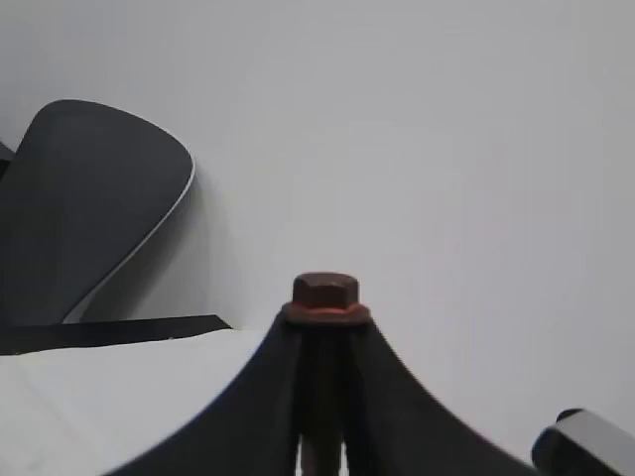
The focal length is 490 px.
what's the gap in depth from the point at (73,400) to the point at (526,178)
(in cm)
Approximately 12 centimeters.

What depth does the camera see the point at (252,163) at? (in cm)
I'd say 90 centimeters.

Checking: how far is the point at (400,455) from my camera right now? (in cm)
It's roughly 6 centimeters from the lens.

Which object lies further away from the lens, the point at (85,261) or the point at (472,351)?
I think the point at (85,261).

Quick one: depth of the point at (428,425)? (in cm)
I'd say 7 centimeters.

